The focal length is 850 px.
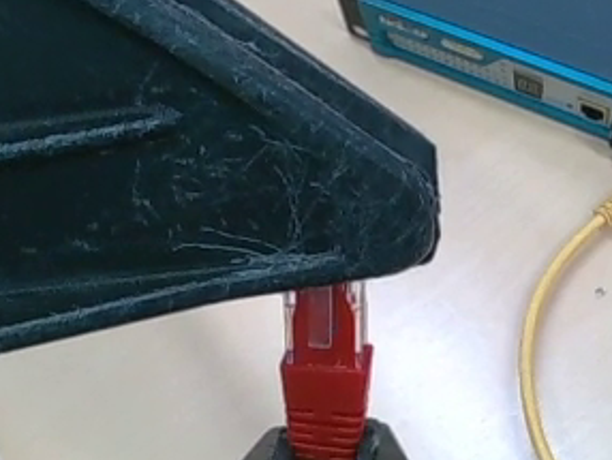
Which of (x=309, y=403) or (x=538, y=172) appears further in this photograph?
(x=538, y=172)

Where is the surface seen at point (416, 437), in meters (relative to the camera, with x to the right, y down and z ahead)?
(0.050, 0.095, 0.376)

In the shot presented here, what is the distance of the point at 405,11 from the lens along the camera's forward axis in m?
0.439

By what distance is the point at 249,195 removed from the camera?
0.112 meters

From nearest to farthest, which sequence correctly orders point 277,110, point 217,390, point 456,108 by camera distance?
point 277,110, point 217,390, point 456,108

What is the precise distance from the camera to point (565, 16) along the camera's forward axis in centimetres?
41.2

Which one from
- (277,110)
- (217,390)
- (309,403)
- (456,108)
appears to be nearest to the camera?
(277,110)

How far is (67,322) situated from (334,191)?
4.0 centimetres

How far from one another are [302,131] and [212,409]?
323mm

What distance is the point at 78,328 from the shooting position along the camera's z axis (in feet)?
0.376

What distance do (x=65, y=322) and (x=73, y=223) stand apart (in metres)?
0.013

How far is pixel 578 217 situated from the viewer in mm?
406

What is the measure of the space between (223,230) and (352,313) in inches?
1.06

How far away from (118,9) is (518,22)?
0.346 m

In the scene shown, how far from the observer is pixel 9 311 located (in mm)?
116

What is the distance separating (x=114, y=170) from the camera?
112 mm

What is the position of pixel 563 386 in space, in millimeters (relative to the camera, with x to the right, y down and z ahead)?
(116, 70, 368)

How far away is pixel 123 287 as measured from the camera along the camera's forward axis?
0.383 ft

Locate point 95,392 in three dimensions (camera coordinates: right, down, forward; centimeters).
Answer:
(-10.8, 8.4, 43.6)

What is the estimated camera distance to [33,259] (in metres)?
0.117

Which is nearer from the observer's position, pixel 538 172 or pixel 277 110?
pixel 277 110

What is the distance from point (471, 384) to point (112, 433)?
18.1 centimetres

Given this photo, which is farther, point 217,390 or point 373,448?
point 217,390
